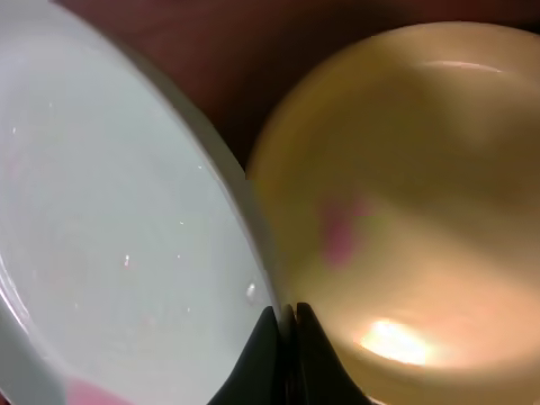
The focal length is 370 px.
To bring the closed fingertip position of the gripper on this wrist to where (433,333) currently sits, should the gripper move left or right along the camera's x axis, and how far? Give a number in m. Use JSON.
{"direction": "right", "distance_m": 0.080}

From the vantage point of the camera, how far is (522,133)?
16.4cm

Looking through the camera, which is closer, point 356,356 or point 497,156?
point 497,156

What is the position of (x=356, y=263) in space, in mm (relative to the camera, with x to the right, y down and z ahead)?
(48, 34, 202)

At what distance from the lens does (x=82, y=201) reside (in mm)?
140

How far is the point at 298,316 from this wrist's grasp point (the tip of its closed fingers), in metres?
0.015

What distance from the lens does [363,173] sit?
0.670ft

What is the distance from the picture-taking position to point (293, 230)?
0.217 m

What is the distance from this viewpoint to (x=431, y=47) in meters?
0.173

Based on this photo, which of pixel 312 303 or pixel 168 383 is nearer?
pixel 168 383

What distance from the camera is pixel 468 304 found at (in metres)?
0.173

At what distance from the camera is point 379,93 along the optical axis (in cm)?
19.5

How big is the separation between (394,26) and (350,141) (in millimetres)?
86

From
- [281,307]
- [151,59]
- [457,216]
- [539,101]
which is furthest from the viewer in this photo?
[151,59]

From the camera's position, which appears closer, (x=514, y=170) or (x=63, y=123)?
(x=63, y=123)

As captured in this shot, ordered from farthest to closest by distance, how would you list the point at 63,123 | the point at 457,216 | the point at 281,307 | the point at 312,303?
the point at 312,303 → the point at 457,216 → the point at 63,123 → the point at 281,307

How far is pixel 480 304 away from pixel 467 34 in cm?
12.5

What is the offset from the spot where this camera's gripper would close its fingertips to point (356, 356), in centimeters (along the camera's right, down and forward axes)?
(4.4, 4.7, 9.7)

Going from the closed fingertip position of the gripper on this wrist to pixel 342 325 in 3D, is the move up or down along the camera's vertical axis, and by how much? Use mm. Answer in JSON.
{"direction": "down", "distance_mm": 33}

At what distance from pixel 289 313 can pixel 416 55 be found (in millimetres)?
153

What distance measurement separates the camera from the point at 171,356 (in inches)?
5.63

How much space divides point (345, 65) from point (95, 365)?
19.0 cm

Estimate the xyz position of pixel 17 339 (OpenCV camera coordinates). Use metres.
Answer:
(-0.121, 0.065, 0.176)

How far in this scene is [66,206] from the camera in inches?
5.71

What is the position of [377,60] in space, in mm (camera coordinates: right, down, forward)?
(56, -74, 187)

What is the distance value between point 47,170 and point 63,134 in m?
0.020

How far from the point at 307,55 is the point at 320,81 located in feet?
0.245
